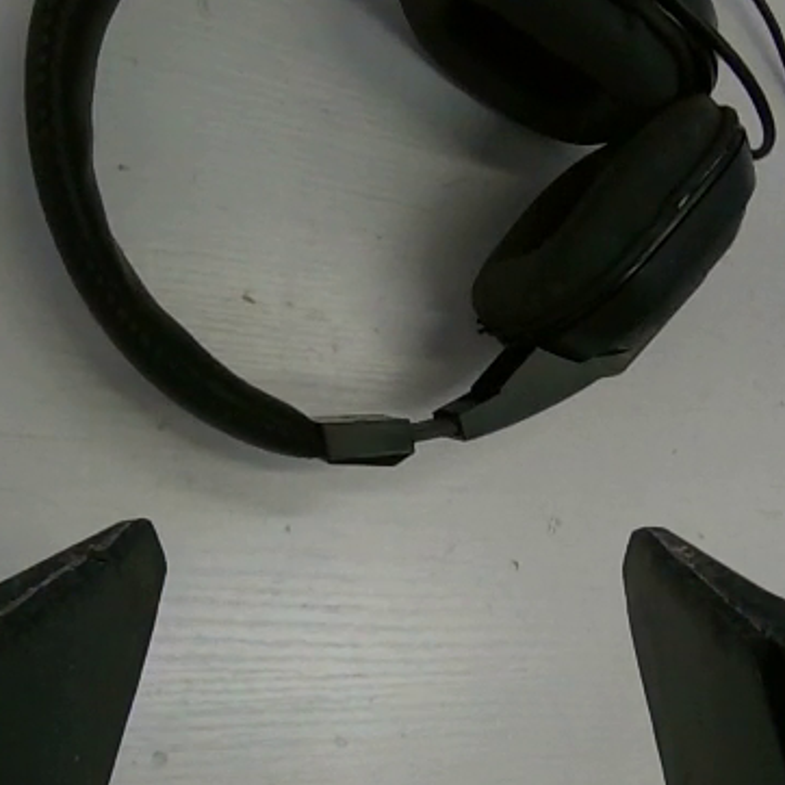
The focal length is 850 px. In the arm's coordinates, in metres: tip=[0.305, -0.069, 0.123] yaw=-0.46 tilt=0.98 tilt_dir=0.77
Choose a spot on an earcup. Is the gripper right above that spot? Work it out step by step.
Earcup: pixel (515, 5)
Spot straight below the gripper: (236, 511)
Offset right in the image ≈ 0.052 m
Offset up in the image ≈ 0.127 m
Image right, in the arm's axes = (cos(yaw), sin(yaw)) = (cos(-0.46), sin(-0.46)) = (0.896, -0.444)
Image up, in the arm's axes = (-sin(yaw), cos(yaw)) = (0.444, 0.896)
Move = offset right · image right + offset up · image up = 0.052 · (0.896, -0.444) + 0.127 · (0.444, 0.896) = (0.103, 0.091) m
Goal = tip + move = (0.305, -0.069) + (0.103, 0.091) = (0.408, 0.022) m
Length of the move = √(0.103² + 0.091²) = 0.137 m
Lined up (within 0.02 m)? 0.137 ≥ 0.02, so no
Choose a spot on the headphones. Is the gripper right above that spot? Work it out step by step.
Headphones: pixel (569, 22)
Spot straight below the gripper: (236, 511)
Offset right in the image ≈ 0.064 m
Offset up in the image ≈ 0.123 m
Image right, in the arm's axes = (cos(yaw), sin(yaw)) = (cos(-0.46), sin(-0.46)) = (0.896, -0.444)
Image up, in the arm's axes = (-sin(yaw), cos(yaw)) = (0.444, 0.896)
Move = offset right · image right + offset up · image up = 0.064 · (0.896, -0.444) + 0.123 · (0.444, 0.896) = (0.112, 0.082) m
Goal = tip + move = (0.305, -0.069) + (0.112, 0.082) = (0.417, 0.013) m
Length of the move = √(0.112² + 0.082²) = 0.139 m
Lined up (within 0.02 m)? 0.139 ≥ 0.02, so no
